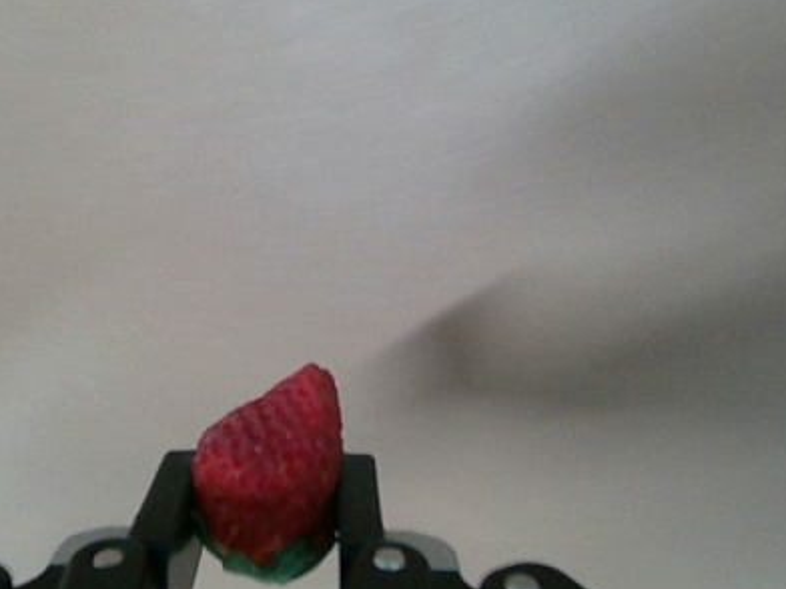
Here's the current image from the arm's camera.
required jaw opening for the strawberry located at (267,463):
1.0 in.
